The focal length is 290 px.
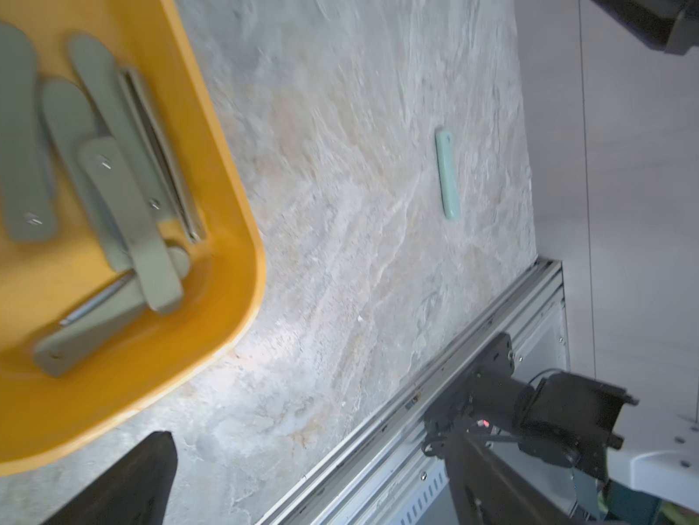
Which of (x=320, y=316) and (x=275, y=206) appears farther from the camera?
(x=320, y=316)

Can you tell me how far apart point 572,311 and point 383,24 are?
58.1 cm

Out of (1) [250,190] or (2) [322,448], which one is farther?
(2) [322,448]

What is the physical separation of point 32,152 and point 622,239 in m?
0.71

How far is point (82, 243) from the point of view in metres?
0.16

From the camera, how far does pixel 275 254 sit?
23.7 centimetres

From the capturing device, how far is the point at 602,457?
31.3 cm

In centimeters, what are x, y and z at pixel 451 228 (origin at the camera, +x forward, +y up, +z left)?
(38.6, 3.9, -12.2)

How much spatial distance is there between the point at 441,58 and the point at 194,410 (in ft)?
1.35

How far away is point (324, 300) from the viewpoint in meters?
0.27

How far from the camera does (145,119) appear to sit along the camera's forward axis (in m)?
0.17

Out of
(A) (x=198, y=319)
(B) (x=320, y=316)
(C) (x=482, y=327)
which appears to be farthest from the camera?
(C) (x=482, y=327)

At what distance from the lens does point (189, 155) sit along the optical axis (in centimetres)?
17.2

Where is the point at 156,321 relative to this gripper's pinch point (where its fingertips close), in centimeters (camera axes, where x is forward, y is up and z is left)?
(8.4, 1.8, 11.5)

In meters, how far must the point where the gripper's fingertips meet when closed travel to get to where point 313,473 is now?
0.23

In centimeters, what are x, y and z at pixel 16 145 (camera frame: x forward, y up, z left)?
(13.8, 6.0, 17.9)

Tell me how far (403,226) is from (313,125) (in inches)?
5.43

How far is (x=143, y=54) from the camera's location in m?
0.16

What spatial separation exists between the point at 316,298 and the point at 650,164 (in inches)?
20.63

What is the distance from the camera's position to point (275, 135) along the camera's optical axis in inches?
9.14

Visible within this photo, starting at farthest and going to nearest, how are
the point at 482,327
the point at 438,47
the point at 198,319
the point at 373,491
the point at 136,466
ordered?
1. the point at 482,327
2. the point at 438,47
3. the point at 373,491
4. the point at 198,319
5. the point at 136,466

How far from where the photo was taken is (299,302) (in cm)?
25.4

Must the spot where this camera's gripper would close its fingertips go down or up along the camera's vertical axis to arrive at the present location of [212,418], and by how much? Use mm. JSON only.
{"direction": "down", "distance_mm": 58}

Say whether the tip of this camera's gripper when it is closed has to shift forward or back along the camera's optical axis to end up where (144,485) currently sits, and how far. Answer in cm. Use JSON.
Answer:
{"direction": "back", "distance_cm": 2.4}

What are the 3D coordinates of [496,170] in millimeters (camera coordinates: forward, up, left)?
(446, 119, -201)

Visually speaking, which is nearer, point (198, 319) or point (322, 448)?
point (198, 319)

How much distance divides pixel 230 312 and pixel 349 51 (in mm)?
241
